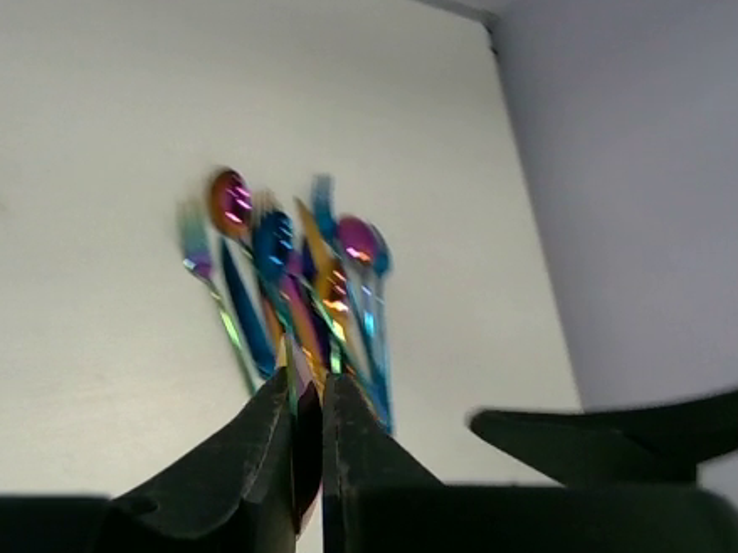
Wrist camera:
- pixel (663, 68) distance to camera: 762 mm
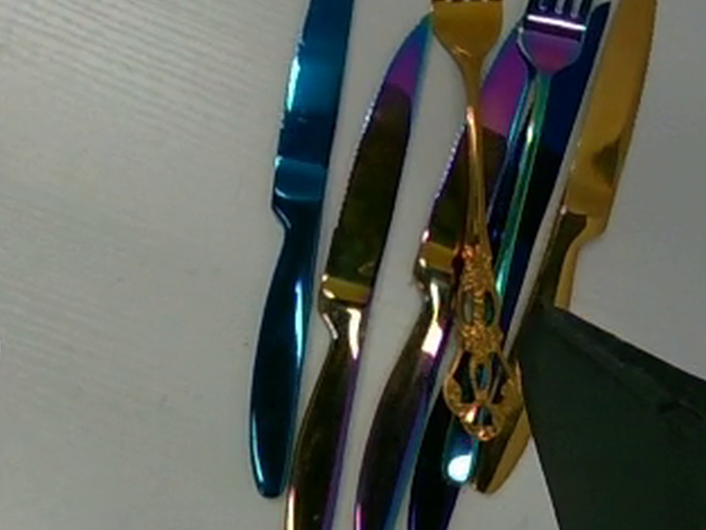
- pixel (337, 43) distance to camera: 324 mm
